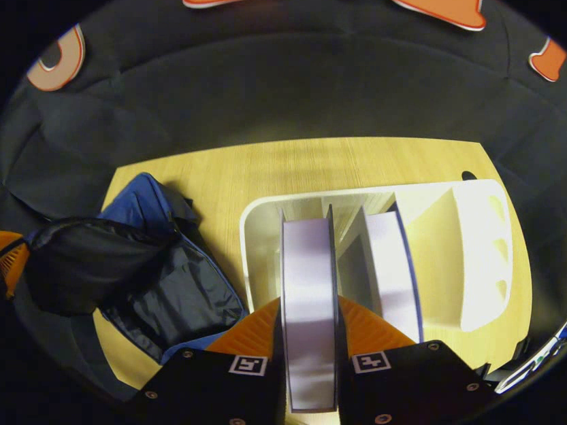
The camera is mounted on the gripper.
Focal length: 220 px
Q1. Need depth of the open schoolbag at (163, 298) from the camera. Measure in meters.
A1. That's 0.304 meters.

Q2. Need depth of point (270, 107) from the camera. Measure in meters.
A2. That's 0.366 meters.

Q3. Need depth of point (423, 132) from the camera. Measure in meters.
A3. That's 0.445 meters.

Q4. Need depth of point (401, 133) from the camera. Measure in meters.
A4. That's 0.459 meters.

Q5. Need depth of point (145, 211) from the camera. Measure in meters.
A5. That's 0.303 meters.

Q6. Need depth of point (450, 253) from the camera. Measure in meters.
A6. That's 0.234 meters.

